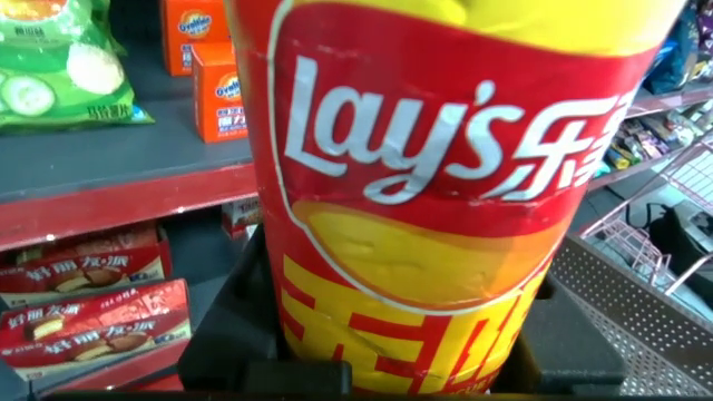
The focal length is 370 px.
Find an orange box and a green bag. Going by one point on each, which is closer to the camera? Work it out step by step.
Orange box: at (218, 109), depth: about 39.5 cm
Green bag: at (65, 88), depth: about 34.5 cm
Compare the depths: 34.5 < 39.5
Closer to the camera: green bag
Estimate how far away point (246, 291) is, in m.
0.084
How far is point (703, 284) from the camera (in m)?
1.695
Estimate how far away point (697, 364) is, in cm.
51.6
